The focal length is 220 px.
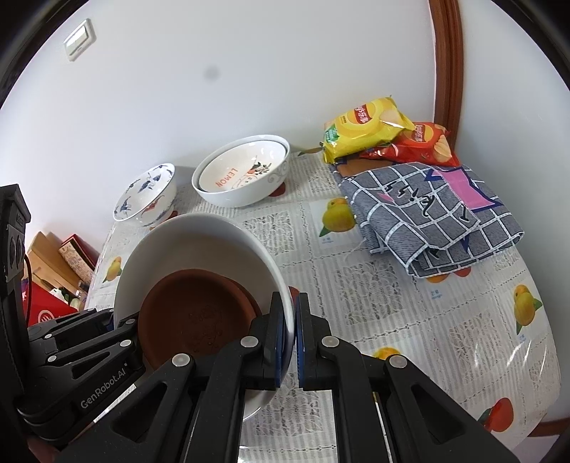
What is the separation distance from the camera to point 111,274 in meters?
0.372

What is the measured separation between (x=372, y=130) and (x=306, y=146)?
0.626 ft

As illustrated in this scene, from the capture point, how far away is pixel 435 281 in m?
0.236

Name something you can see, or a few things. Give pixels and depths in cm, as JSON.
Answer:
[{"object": "red crisp packet", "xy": [420, 146], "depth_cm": 32.1}, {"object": "yellow crisp packet", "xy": [367, 128], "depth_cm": 33.5}]

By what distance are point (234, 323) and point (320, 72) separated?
479 millimetres

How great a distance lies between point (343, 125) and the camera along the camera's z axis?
36.7cm

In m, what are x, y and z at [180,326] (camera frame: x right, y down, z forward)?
(-0.065, 0.049, 0.112)

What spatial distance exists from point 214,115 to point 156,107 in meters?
0.141

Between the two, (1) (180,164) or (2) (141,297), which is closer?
(2) (141,297)

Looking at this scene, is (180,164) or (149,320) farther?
(180,164)

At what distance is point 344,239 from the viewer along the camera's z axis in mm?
307

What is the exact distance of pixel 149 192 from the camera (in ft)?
1.510

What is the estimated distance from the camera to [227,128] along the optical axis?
43.0 cm

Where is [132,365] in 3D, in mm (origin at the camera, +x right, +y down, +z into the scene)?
(-82, 64, 79)

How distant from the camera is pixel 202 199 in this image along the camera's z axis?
17.58 inches

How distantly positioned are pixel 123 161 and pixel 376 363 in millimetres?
637

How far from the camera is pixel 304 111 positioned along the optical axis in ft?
1.392

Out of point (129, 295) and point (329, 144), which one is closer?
point (129, 295)
